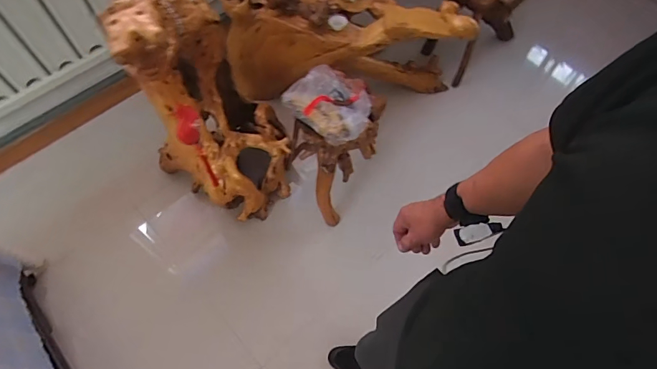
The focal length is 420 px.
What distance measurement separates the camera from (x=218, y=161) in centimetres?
137.9

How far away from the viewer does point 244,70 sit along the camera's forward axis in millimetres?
1744

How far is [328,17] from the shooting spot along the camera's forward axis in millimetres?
1553

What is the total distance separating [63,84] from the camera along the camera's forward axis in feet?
5.328

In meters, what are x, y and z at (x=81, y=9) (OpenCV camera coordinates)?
(-0.872, -0.619, 1.465)

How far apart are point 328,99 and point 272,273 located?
0.687 meters

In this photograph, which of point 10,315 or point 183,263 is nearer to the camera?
point 10,315

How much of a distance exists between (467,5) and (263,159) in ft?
3.440

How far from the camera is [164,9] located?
100.7 centimetres

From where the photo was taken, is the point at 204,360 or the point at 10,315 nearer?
the point at 10,315

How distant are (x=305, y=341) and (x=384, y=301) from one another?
332 mm

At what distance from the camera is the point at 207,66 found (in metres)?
1.284

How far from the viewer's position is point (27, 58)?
1.453 metres

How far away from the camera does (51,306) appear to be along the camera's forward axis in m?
1.477

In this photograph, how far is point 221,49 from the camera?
1.373 m

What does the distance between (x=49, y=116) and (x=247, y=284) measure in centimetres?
109.7

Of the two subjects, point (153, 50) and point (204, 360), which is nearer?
point (153, 50)

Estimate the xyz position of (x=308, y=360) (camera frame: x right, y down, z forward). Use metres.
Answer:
(-0.071, 0.618, 1.459)

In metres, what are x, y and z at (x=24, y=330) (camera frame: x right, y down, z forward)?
(-0.859, 0.412, 1.175)

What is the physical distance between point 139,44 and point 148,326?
131.7 cm

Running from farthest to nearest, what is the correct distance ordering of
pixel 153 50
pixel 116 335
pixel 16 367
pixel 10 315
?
pixel 116 335
pixel 10 315
pixel 16 367
pixel 153 50

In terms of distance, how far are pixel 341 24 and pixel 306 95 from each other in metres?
0.426

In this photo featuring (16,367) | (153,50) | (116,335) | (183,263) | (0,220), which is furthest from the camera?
(183,263)
